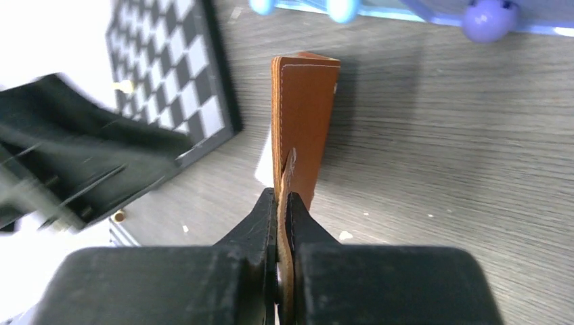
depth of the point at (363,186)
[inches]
About 8.3 inches.

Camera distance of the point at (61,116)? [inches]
About 8.5 inches.

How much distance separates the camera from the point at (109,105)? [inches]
About 26.2 inches.

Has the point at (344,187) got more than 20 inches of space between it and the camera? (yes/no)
No.

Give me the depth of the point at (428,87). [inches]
About 6.9 inches.

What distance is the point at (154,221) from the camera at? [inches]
About 20.0 inches.

